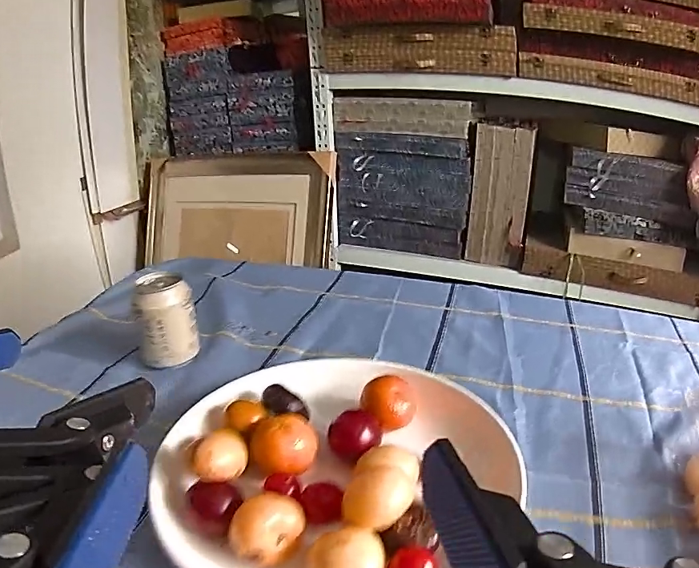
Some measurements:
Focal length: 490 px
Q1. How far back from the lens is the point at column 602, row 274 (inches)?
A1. 48 inches

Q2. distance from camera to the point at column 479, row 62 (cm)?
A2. 116 centimeters

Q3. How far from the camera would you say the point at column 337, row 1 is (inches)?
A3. 45 inches

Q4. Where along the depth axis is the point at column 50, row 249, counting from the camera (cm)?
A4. 132 centimeters

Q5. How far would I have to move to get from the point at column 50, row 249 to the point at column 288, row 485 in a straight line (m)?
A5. 1.36 meters

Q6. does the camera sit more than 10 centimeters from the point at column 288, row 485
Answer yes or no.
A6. yes

